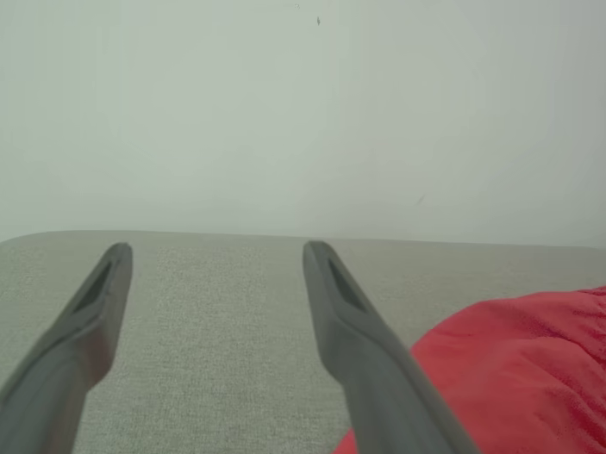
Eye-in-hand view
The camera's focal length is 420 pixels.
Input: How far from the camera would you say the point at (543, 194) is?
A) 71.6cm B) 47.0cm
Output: A) 71.6cm
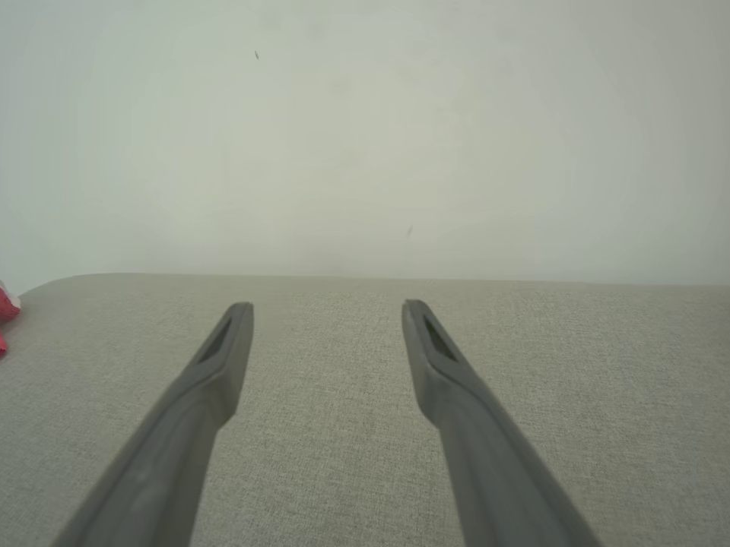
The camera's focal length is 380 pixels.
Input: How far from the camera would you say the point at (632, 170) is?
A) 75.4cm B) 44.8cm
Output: B) 44.8cm
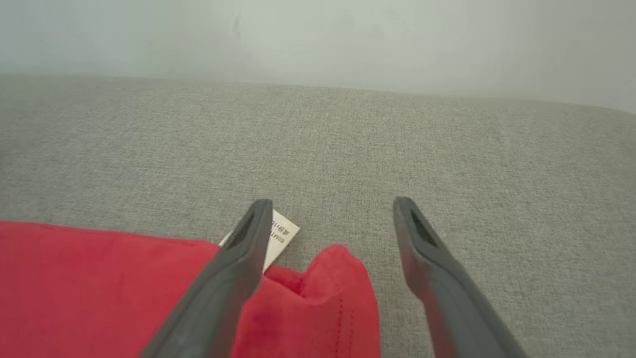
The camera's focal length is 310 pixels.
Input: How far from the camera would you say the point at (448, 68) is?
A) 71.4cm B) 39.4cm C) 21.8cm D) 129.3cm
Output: B) 39.4cm
